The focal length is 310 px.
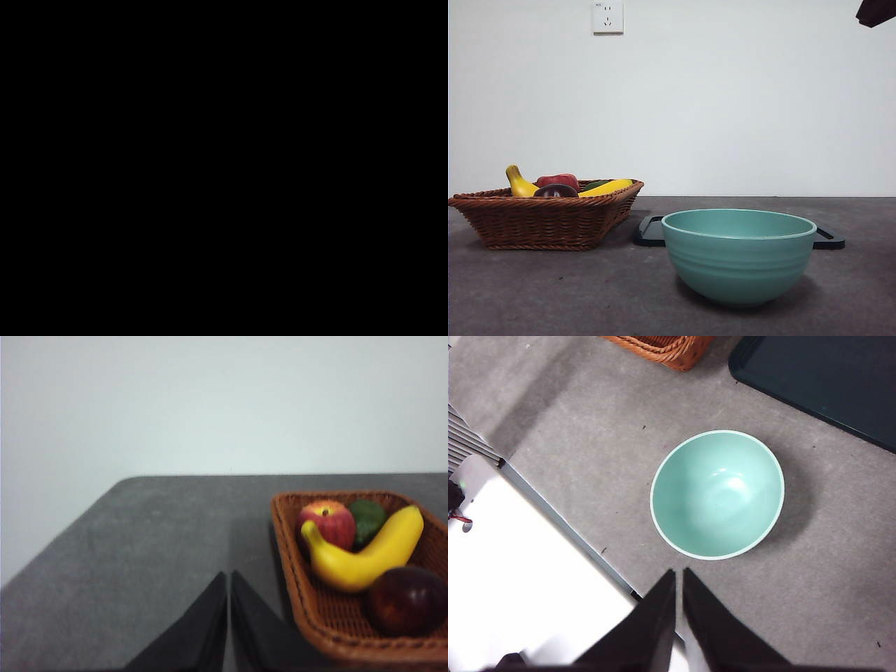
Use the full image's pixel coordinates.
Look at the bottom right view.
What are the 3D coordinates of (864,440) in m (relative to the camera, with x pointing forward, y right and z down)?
(0.298, 0.176, -0.059)

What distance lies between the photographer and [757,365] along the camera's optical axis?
360 mm

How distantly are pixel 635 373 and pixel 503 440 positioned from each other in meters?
0.227

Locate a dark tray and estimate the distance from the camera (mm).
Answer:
(826, 378), 326 mm

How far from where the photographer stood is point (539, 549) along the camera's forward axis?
39.4 centimetres

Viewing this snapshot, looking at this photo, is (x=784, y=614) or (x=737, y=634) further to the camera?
(x=784, y=614)

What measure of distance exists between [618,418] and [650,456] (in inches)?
3.12

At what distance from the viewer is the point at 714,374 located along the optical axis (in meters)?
0.380

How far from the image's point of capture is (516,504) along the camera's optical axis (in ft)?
1.410

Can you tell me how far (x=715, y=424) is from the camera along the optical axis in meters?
0.361

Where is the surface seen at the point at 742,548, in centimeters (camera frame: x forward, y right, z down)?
(25.1, 5.2, 3.6)

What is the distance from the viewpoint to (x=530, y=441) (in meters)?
0.458

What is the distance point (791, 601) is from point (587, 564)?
0.727ft

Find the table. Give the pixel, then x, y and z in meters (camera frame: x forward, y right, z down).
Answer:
(589, 427), at (0.426, -0.119, -0.101)

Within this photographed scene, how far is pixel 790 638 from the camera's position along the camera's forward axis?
0.273 metres

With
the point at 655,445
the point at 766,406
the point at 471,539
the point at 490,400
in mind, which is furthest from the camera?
the point at 490,400

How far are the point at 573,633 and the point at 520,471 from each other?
239 mm

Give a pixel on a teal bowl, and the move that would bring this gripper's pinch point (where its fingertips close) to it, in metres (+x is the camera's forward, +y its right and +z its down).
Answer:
(717, 494), offset (0.206, 0.041, -0.039)

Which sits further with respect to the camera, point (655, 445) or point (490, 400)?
point (490, 400)

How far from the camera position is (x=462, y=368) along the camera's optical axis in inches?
22.95
